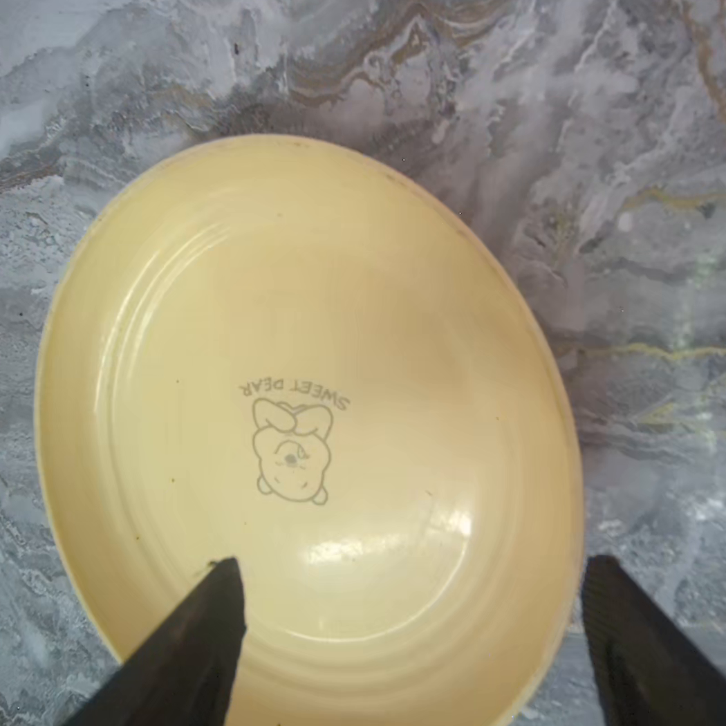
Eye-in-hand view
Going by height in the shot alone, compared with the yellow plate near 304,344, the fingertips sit lower.
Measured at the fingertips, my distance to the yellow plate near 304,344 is 0.094 m.
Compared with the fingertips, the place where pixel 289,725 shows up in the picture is lower.
